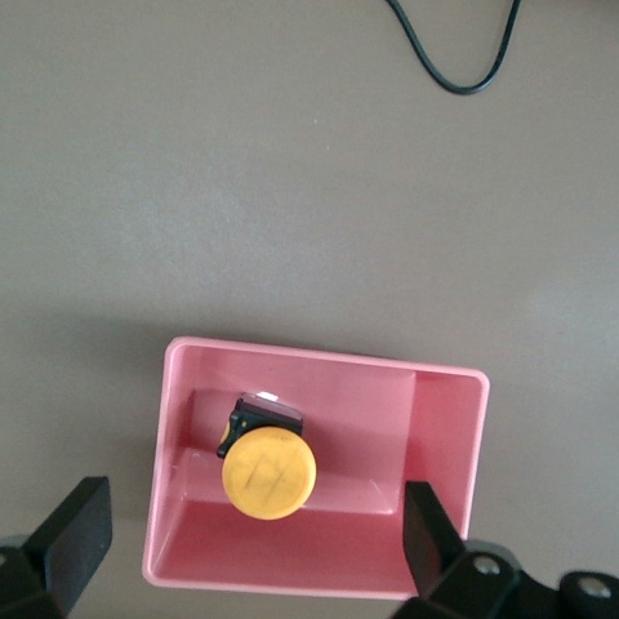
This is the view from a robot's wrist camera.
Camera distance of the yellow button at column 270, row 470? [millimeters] That's 203 millimetres.
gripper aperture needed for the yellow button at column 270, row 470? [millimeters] Roughly 38 millimetres.
